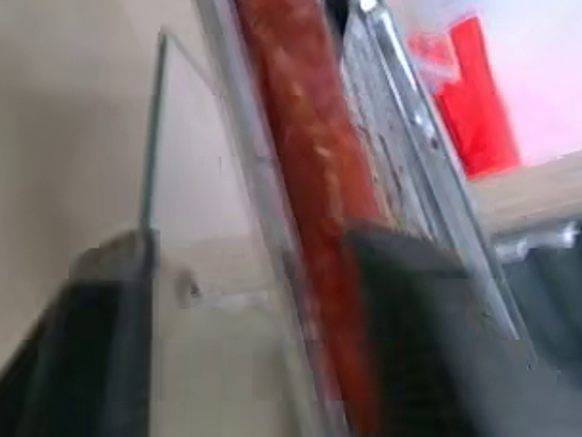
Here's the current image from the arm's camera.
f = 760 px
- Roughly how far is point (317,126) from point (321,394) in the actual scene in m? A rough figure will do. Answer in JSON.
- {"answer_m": 0.03}
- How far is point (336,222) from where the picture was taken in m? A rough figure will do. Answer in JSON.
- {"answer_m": 0.10}
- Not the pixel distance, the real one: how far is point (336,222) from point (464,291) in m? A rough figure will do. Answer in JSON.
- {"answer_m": 0.02}
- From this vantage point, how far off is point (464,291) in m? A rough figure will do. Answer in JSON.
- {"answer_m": 0.08}
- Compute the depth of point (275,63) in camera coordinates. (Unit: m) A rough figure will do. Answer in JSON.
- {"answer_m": 0.10}
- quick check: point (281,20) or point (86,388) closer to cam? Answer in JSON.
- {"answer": "point (86,388)"}
